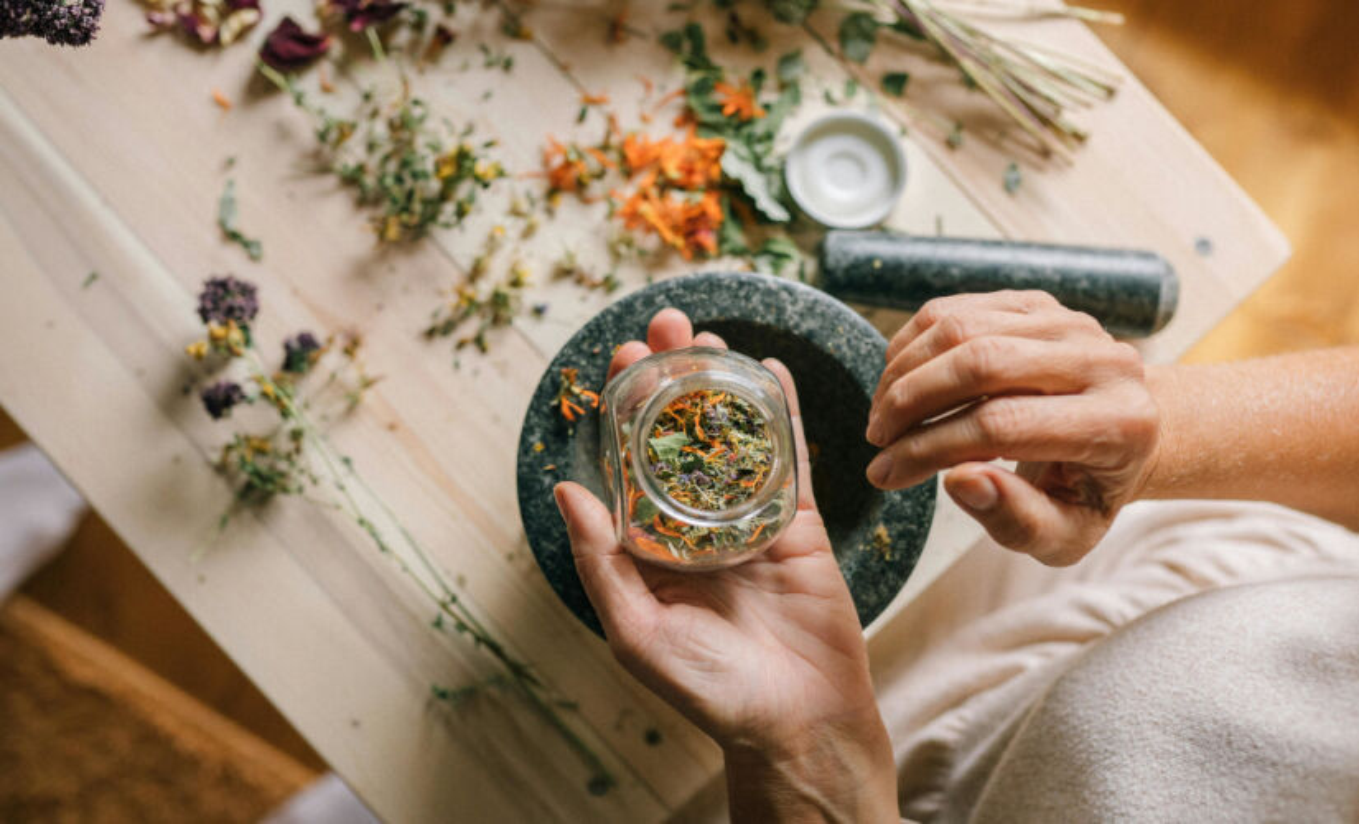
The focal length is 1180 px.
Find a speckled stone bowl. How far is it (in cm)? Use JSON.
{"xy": [826, 421], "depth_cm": 47.9}
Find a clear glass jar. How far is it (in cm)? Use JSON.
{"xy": [697, 458], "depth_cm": 41.5}
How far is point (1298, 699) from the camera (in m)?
0.440
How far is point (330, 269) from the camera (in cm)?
52.3
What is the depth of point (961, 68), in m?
0.553
